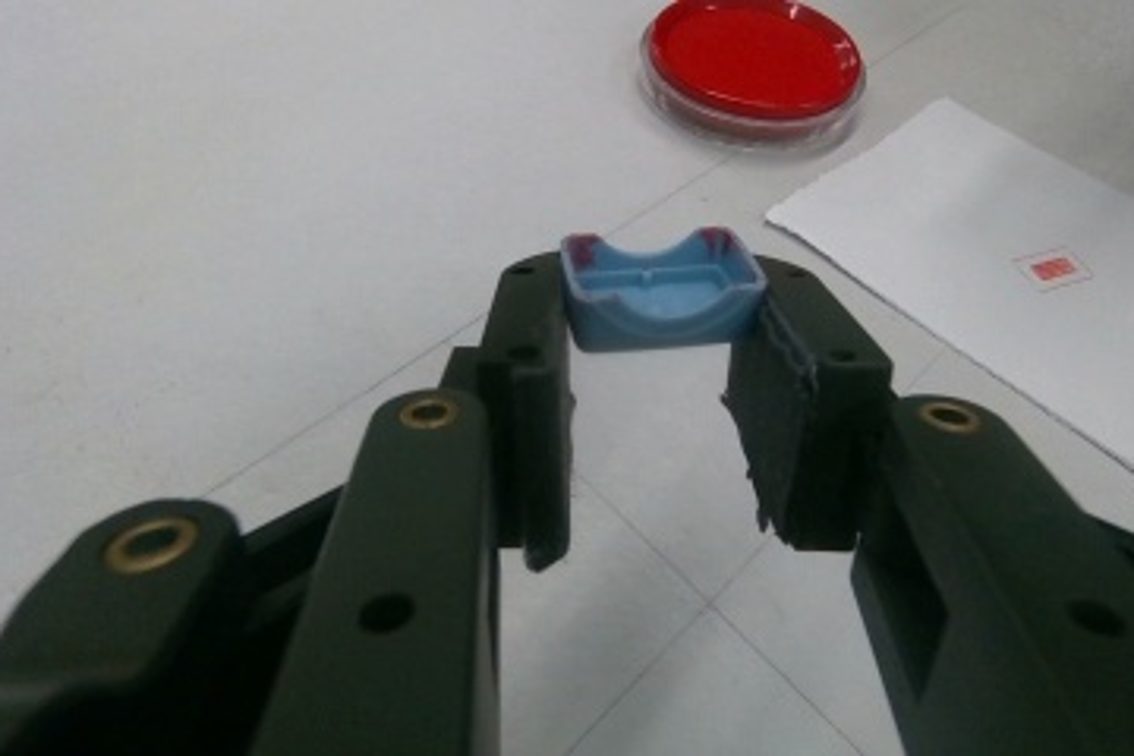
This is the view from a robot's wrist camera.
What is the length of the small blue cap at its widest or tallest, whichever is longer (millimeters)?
23
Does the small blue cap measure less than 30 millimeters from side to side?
Yes.
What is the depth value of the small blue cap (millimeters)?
83
